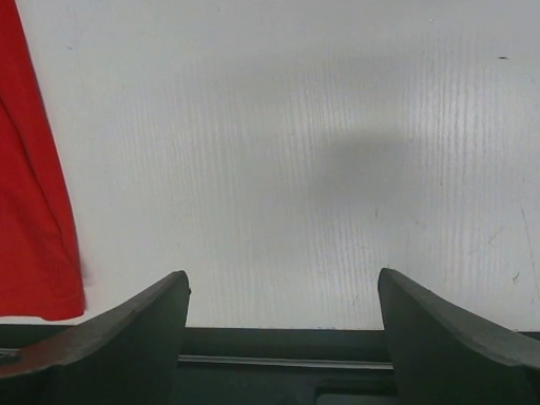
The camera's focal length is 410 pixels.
[request] Locate the red t-shirt located at (0,184) first; is the dark rail located at (285,358) on its left or right side in the image?
[reply] right
[request] For moving the red t-shirt located at (0,184) to the dark rail located at (285,358), state the direction in the image: up or down.
[reply] down
